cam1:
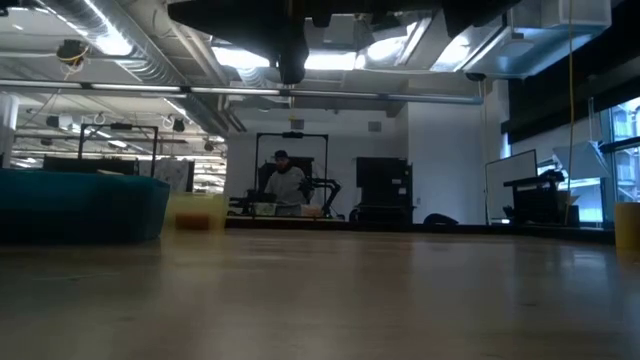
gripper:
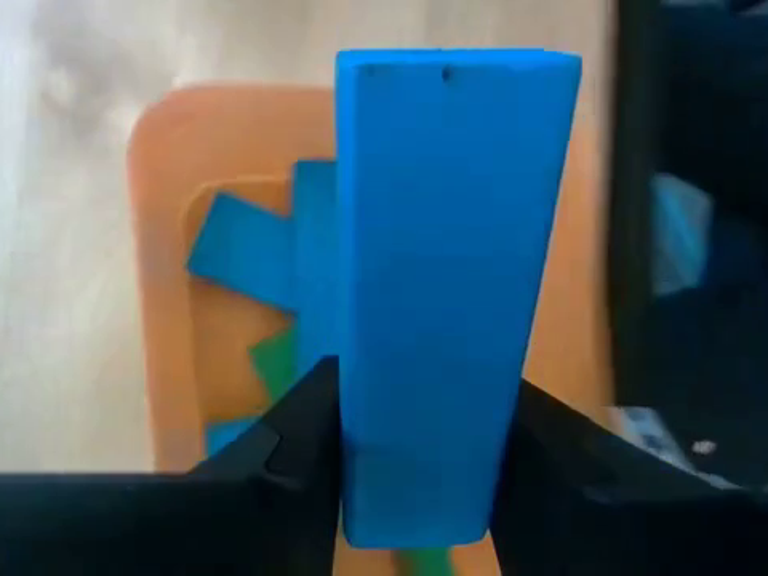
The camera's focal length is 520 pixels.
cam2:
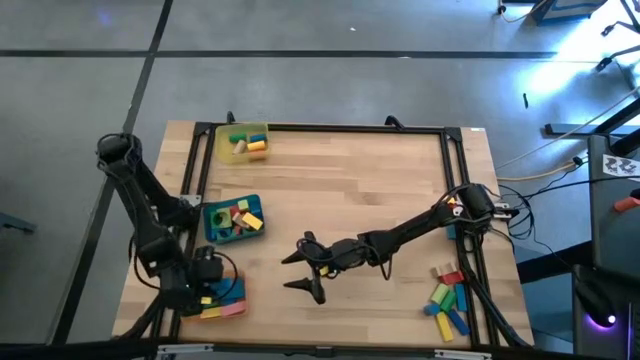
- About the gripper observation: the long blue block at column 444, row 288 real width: 2.5 centimeters
